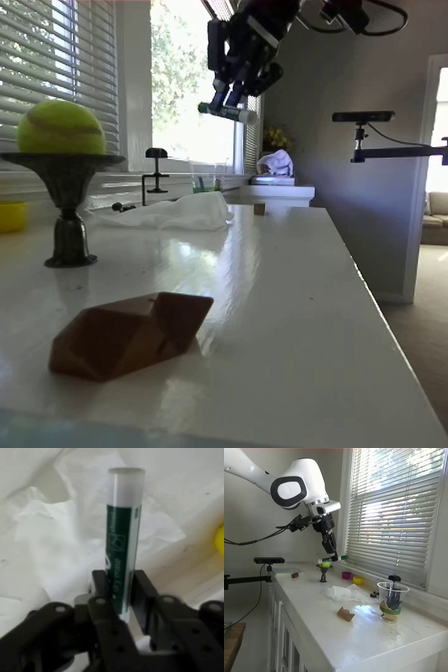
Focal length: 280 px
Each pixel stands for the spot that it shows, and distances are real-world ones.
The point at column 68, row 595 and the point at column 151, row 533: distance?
148 millimetres.
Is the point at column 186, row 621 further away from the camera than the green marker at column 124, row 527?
No.
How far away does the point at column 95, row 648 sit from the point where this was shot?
100 millimetres.
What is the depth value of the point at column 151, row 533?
388 millimetres.
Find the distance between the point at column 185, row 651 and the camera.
96 millimetres.
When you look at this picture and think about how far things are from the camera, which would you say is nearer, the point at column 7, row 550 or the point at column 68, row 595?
The point at column 7, row 550.
